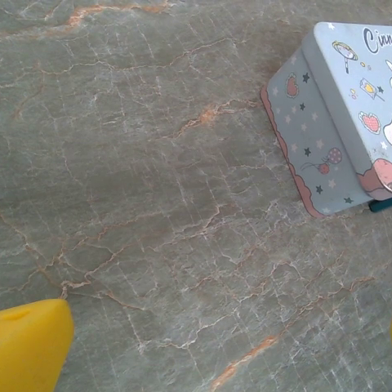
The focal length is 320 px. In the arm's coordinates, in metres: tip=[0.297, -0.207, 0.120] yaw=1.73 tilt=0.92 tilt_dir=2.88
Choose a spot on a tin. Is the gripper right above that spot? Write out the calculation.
Tin: at (378, 106)
Where the gripper would land: (144, 316)
Error right in the picture ≈ 0.130 m
Error up in the picture ≈ 0.134 m
Picture right, in the arm's axes = (cos(yaw), sin(yaw)) = (cos(1.73), sin(1.73)) = (-0.159, 0.987)
Picture up, in the arm's axes = (-sin(yaw), cos(yaw)) = (-0.987, -0.159)
Move = error right × picture right + error up × picture up = 0.130 × (-0.159, 0.987) + 0.134 × (-0.987, -0.159) = (-0.153, 0.107) m
Goal = tip + move = (0.297, -0.207) + (-0.153, 0.107) = (0.144, -0.100) m
Distance to move = √((-0.153)² + 0.107²) = 0.187 m
Lined up (within 0.02 m)? 0.187 ≥ 0.02, so no
